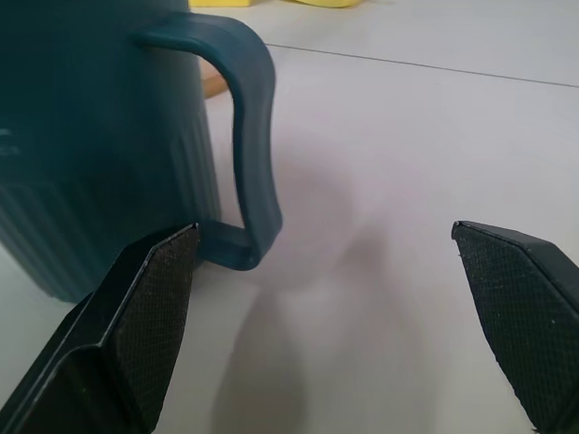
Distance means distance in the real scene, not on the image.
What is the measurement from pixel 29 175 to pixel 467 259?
0.354 feet

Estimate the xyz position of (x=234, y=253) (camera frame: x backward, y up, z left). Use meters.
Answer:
(-0.133, -0.013, 0.020)

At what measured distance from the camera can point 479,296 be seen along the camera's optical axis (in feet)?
0.290

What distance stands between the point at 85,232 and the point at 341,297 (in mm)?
84

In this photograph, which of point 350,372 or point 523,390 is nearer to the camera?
point 523,390

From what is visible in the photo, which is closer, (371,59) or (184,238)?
(184,238)

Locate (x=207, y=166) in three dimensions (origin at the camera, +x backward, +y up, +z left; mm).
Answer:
(-120, 16, 27)

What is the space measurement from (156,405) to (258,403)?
0.045 m

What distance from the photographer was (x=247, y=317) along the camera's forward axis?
125 mm

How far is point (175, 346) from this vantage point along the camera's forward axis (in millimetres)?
77

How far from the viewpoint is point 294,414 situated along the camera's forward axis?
0.338 ft

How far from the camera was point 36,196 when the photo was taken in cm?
9.0

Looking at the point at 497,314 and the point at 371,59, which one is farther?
the point at 371,59

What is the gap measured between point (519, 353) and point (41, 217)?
0.116 metres

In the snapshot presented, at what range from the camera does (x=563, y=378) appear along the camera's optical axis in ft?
0.202

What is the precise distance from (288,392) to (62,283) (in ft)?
0.260

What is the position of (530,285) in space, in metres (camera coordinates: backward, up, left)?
(-0.070, -0.013, -0.046)

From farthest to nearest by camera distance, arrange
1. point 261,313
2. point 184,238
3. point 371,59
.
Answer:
point 371,59
point 261,313
point 184,238

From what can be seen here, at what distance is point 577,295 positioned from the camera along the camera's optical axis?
0.062 metres

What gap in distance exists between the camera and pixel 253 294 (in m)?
0.132

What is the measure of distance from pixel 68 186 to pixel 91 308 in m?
0.041

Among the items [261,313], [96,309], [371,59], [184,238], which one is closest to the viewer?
[96,309]

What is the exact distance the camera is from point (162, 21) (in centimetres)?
8.4
